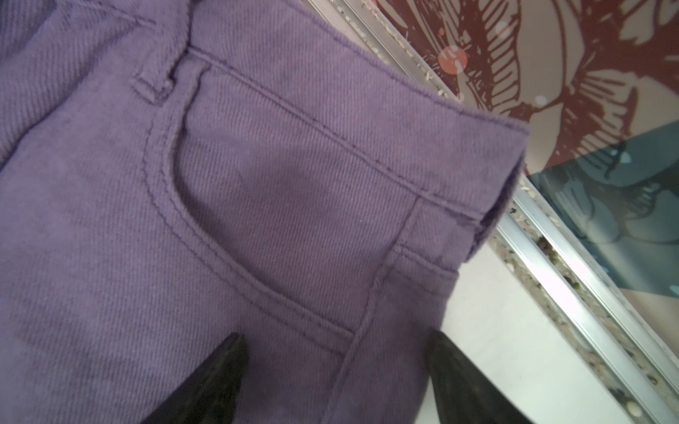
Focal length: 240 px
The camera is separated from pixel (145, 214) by 0.09 metres.
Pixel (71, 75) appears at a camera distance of 0.10 metres.
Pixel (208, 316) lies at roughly 0.09 metres from the camera.
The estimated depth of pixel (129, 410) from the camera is 0.09 metres.
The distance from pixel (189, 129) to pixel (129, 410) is 0.10 metres.
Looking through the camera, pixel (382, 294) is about 0.10 metres away.
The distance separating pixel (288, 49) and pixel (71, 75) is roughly 0.09 metres.
